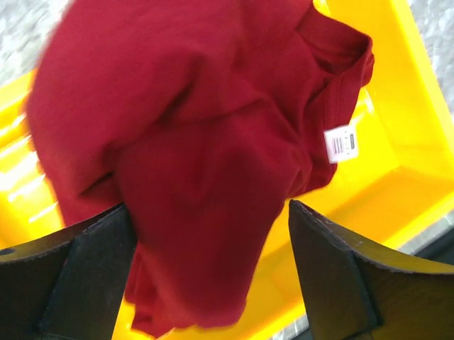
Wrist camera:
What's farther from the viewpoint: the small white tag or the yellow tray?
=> Looks like the yellow tray.
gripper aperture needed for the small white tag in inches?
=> 0.9 inches or so.
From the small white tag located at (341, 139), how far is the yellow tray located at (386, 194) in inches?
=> About 4.4 inches, straight-line.
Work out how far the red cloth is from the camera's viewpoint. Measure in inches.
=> It's roughly 5.4 inches from the lens.
